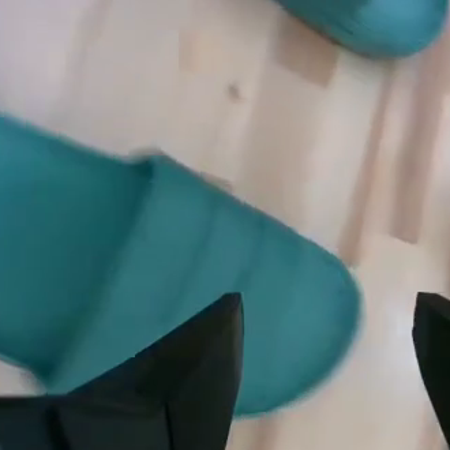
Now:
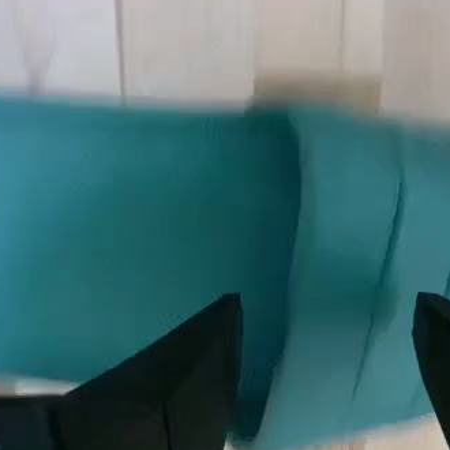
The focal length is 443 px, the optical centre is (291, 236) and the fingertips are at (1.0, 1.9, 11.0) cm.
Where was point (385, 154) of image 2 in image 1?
[204, 206]
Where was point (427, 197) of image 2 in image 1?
[225, 245]
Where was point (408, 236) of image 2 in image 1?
[202, 268]
